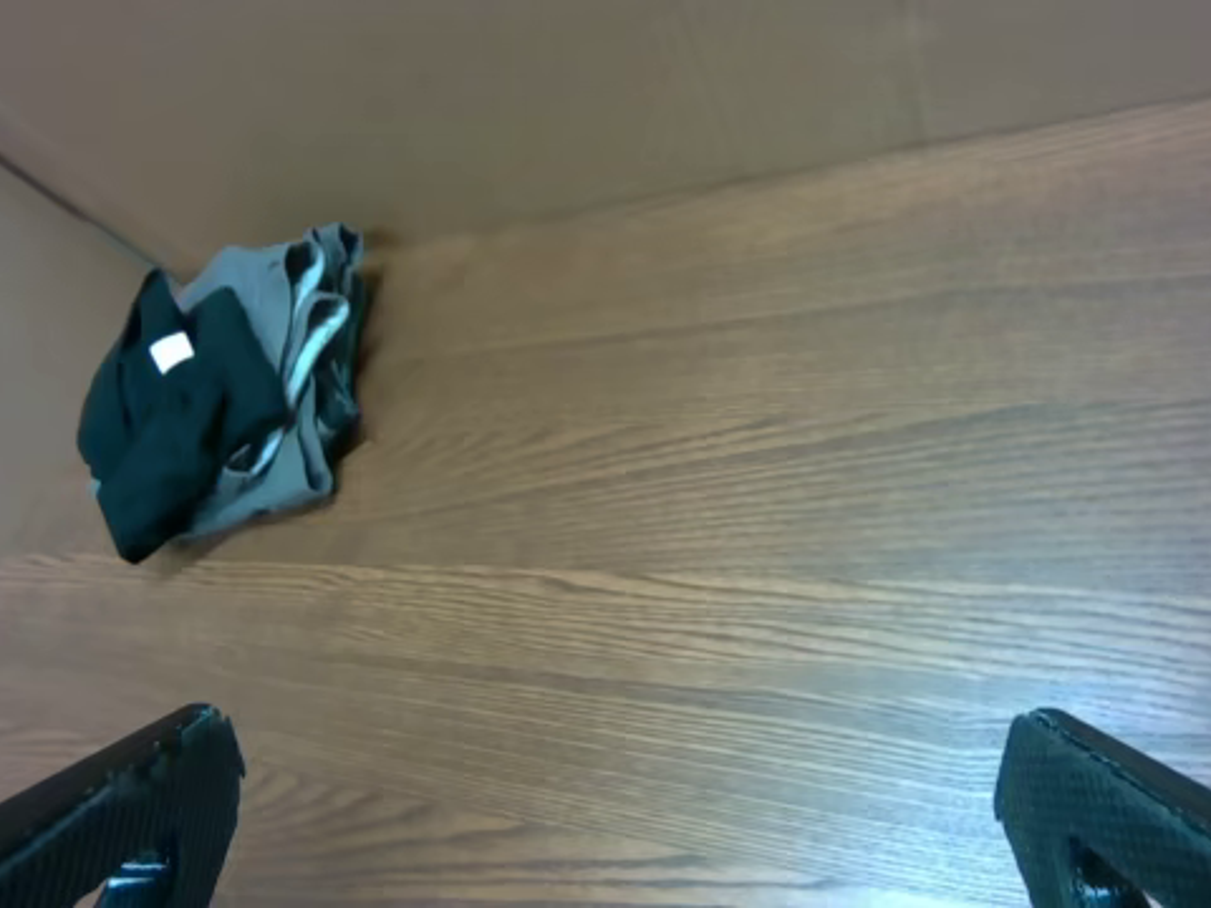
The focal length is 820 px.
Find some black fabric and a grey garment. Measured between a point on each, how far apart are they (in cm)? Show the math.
Black fabric: at (167, 419), depth ≈ 69.4 cm
Grey garment: at (291, 278), depth ≈ 74.4 cm
Gap across the image ≈ 15.6 cm
Depth gap = 74.4 - 69.4 = 5.0 cm
Straight-line distance = sqrt(gap across the image^2 + depth gap^2) = sqrt(15.6^2 + 5.0^2) = 16.4 cm
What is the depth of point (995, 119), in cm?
62.1
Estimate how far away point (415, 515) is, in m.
0.66
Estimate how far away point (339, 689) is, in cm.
60.1
